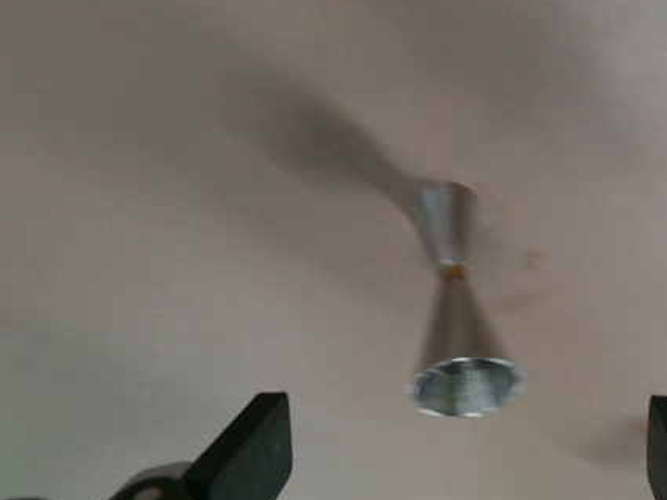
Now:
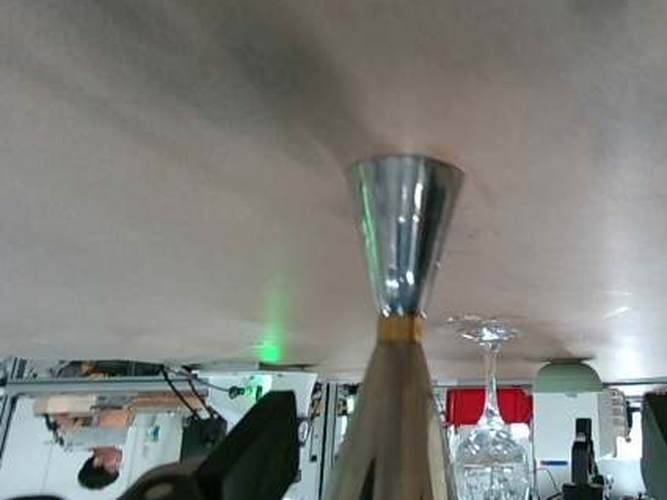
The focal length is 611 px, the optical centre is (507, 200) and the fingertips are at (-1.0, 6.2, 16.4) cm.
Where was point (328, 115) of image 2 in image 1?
[371, 162]
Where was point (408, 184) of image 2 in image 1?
[437, 195]
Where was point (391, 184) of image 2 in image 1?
[428, 202]
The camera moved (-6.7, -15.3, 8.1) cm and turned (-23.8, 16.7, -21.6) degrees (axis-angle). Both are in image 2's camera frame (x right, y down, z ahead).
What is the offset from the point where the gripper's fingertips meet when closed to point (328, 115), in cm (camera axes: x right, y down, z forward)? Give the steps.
Same point in image 1: (371, 162)
Lens distortion: small
With the camera's turn undone = (371, 162) rotated by (23.8, -16.7, 21.6) degrees = (217, -240)
Disparity in y = -240 - 115 = -355 px
Pixels from centre = -240 - 200 = -440 px
Depth = (focal length * move down - pixels from centre * move ahead) / disparity = (611 * (-15.3) - (-440) * 8.1) / (-355) = (-9348.3 - (-3564)) / (-355) = -5784.3 / (-355) = 16.3 cm
Right of the camera = (x - centre x) * depth / focal length = (328 - 507) * 16.3 / 611 = -4.8 cm
Down from the camera = (y - centre y) * depth / focal length = (115 - 200) * 16.3 / 611 = -2.3 cm
From the fingertips = (right, down, depth) - fingertips = (-4.8, -2.3, 16.3) - (-1.0, 6.2, 16.4) = (-3.8, -8.5, -0.1) cm
Would closing now pinch that exact spot? no
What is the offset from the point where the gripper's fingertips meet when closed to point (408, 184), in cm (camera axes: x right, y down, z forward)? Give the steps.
Same point in image 1: (437, 195)
Lens distortion: small
With the camera's turn undone = (437, 195) rotated by (23.8, -16.7, 21.6) degrees = (290, -154)
Disparity in y = -154 - 184 = -338 px
Pixels from centre = -154 - 200 = -354 px
Depth = (focal length * move down - pixels from centre * move ahead) / disparity = (611 * (-15.3) - (-354) * 8.1) / (-338) = (-9348.3 - (-2867.4)) / (-338) = -6480.9 / (-338) = 19.2 cm
Right of the camera = (x - centre x) * depth / focal length = (408 - 507) * 19.2 / 611 = -3.1 cm
Down from the camera = (y - centre y) * depth / focal length = (184 - 200) * 19.2 / 611 = -0.5 cm
From the fingertips = (right, down, depth) - fingertips = (-3.1, -0.5, 19.2) - (-1.0, 6.2, 16.4) = (-2.1, -6.7, 2.8) cm
Would closing now pinch that exact spot? no
